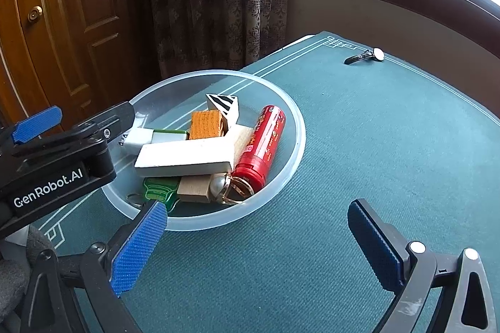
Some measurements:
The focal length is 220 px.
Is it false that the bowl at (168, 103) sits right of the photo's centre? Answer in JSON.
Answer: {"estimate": "yes"}
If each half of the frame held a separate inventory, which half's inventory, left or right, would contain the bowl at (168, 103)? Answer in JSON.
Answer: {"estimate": "left"}
